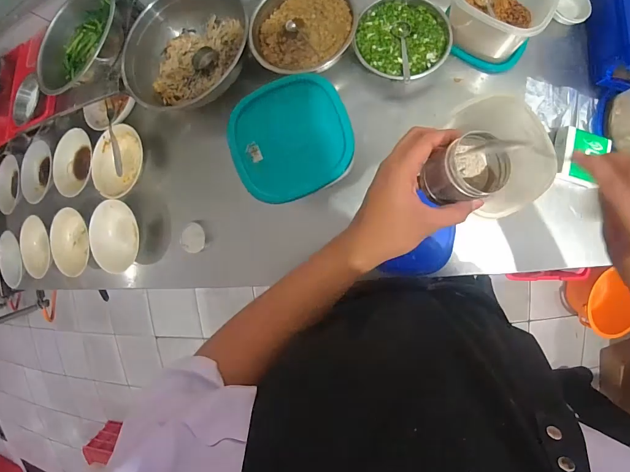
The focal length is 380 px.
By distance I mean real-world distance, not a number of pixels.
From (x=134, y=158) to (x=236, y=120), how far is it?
0.376 metres

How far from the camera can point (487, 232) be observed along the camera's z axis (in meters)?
0.658

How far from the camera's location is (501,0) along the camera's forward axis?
543 millimetres

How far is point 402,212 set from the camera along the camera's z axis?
1.215 ft

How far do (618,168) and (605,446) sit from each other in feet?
0.760

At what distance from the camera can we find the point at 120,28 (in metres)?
0.563

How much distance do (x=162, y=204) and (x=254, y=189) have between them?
352mm

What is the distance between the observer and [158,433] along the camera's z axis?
0.232m

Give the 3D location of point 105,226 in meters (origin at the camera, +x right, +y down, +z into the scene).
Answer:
(-0.472, -0.024, 0.747)

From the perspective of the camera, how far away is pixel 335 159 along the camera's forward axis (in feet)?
1.669

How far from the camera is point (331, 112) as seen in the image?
1.646 feet

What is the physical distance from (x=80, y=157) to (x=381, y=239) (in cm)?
81.3

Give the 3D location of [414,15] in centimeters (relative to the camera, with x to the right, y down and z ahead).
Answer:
(15.6, -40.6, 59.0)

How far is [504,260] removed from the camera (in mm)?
651

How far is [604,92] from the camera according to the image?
1.846ft

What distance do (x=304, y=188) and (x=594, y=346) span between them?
167.9 cm

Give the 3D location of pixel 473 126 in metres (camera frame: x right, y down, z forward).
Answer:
(0.233, -0.171, 0.521)
